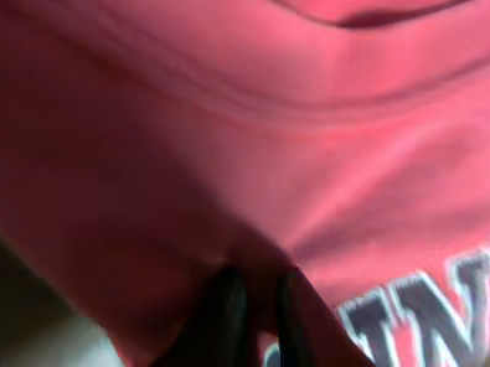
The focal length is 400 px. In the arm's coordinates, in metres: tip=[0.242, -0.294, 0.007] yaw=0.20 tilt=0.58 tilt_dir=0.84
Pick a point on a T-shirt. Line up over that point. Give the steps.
T-shirt: at (231, 107)
Spot straight below the gripper: (231, 264)
Offset right in the picture ≈ 0.001 m
Offset up in the picture ≈ 0.042 m
Picture right, in the arm's axes = (cos(yaw), sin(yaw)) = (cos(0.20), sin(0.20)) = (0.980, 0.199)
Picture up, in the arm's axes = (-sin(yaw), cos(yaw)) = (-0.199, 0.980)
Move = offset right · picture right + offset up · picture up = 0.001 · (0.980, 0.199) + 0.042 · (-0.199, 0.980) = (-0.007, 0.041) m
Goal = tip + move = (0.242, -0.294) + (-0.007, 0.041) = (0.235, -0.253) m
Length of the move = √((-0.007)² + 0.041²) = 0.042 m
Lined up already (within 0.02 m)? 0.042 ≥ 0.02, so no
